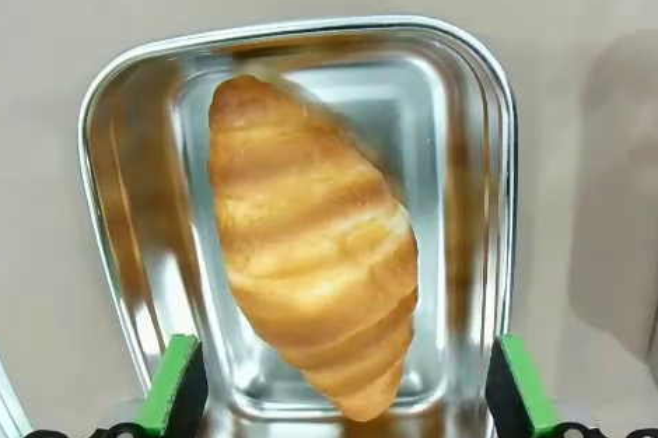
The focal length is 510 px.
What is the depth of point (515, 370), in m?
0.11
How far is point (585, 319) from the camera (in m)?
0.21
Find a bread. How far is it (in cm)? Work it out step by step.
Pixel: (310, 244)
Endpoints: (224, 262), (412, 229)
Apparent size = sqrt((412 - 224)^2 + (262 - 229)^2) = 191 px
True size ≈ 6.4 cm
Depth = focal length * true size / apparent size = 510 * 6.4 / 191 = 17.1 cm
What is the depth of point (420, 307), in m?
0.21
